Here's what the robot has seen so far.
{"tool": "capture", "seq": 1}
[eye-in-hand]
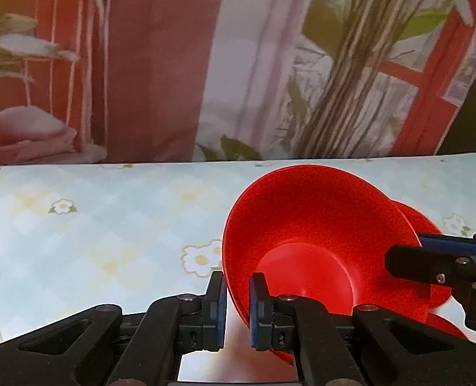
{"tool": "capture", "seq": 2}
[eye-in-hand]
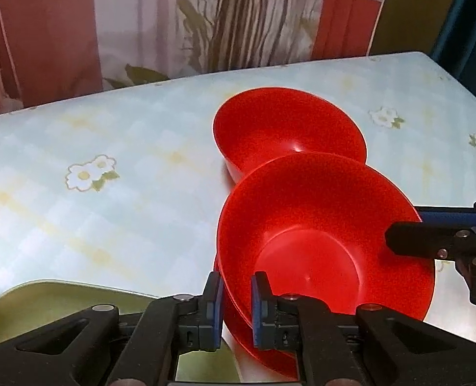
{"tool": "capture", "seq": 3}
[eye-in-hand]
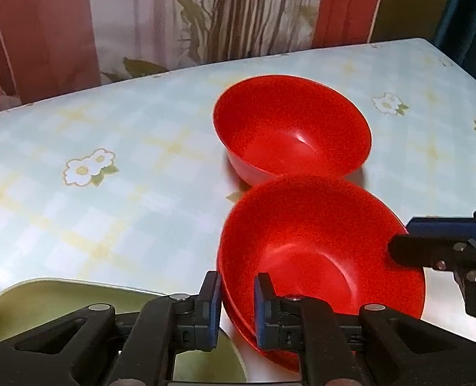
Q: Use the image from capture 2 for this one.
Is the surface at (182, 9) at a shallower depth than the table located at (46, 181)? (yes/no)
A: No
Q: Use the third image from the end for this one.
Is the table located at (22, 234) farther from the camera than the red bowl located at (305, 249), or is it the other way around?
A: table
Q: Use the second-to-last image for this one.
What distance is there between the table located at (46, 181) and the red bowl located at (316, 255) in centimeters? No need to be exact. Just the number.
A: 23
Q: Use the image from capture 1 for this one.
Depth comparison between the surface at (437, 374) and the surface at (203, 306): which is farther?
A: surface at (203, 306)
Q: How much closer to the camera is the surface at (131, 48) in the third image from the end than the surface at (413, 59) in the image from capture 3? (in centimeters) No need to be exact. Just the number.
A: 11
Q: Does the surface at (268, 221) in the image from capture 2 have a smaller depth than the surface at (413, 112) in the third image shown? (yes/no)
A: Yes
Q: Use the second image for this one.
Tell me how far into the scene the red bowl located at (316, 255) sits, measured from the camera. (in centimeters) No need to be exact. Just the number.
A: 22
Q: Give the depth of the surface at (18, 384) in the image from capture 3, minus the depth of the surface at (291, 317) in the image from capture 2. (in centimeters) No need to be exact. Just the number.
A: -5
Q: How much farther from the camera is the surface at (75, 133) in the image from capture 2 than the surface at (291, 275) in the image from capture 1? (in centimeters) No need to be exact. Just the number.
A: 11
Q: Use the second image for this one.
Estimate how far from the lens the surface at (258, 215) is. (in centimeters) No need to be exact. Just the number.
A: 20
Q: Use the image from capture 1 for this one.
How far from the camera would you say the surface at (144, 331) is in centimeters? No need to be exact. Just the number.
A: 8
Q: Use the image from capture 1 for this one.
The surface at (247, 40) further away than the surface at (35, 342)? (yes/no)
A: Yes
